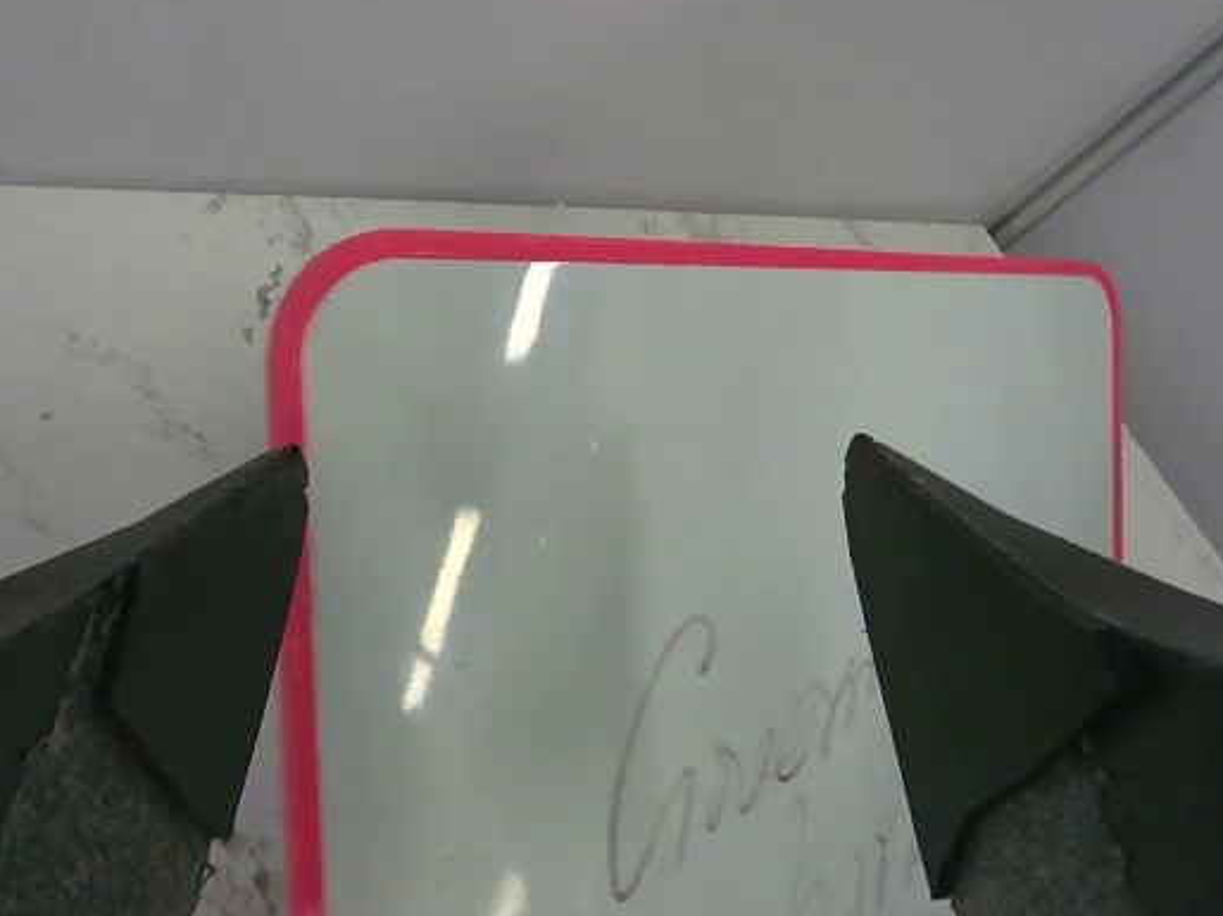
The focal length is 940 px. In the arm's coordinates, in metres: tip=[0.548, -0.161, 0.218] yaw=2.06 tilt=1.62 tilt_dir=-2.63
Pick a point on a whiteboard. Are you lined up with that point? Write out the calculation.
Whiteboard: pixel (593, 698)
Where the gripper would land, going straight down: (442, 615)
Gap right in the image ≈ 0.044 m
Gap up in the image ≈ -0.002 m
Image right, in the arm's axes = (cos(yaw), sin(yaw)) = (cos(2.06), sin(2.06)) = (-0.470, 0.883)
Image up, in the arm's axes = (-sin(yaw), cos(yaw)) = (-0.883, -0.470)
Move = gap right · image right + gap up · image up = 0.044 · (-0.470, 0.883) + (-0.002) · (-0.883, -0.470) = (-0.019, 0.040) m
New position = tip + move = (0.548, -0.161) + (-0.019, 0.040) = (0.529, -0.121) m
Length of the move = √((-0.019)² + 0.040²) = 0.044 m
Lined up (within 0.02 m)? 0.044 ≥ 0.02, so no
